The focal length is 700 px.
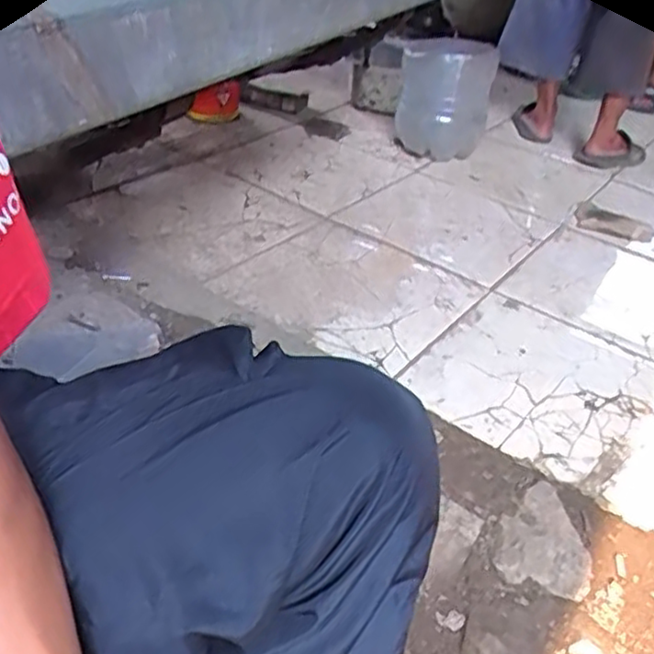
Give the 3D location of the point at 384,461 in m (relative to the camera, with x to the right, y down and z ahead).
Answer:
(0.030, 0.070, 0.362)

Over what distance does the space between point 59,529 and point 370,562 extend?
16.5cm

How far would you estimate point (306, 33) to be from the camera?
2.752ft

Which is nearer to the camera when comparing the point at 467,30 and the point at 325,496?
the point at 325,496

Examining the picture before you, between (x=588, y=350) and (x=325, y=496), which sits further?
(x=588, y=350)

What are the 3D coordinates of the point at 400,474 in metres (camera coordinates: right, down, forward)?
(0.039, 0.078, 0.371)

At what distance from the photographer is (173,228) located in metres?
1.37

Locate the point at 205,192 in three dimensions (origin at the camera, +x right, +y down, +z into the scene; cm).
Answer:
(-26.3, -29.1, 151.2)

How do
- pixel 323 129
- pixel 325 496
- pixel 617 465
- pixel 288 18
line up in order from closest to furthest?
pixel 325 496, pixel 288 18, pixel 617 465, pixel 323 129

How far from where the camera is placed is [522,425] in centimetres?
106.8

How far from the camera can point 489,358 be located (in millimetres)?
1163

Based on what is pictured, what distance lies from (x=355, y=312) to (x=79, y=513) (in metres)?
0.89

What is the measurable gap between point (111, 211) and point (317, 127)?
2.216 ft

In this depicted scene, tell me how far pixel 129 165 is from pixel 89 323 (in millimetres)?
555

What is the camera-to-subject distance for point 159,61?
0.66 metres

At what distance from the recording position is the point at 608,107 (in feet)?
4.85

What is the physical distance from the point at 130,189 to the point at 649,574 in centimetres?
116.2

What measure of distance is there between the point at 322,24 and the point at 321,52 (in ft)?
1.93

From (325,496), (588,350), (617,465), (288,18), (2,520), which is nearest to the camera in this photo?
(2,520)

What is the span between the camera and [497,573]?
830 millimetres

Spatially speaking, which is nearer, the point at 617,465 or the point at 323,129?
the point at 617,465

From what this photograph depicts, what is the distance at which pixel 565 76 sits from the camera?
5.099ft

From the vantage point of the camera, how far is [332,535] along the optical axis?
1.182 feet
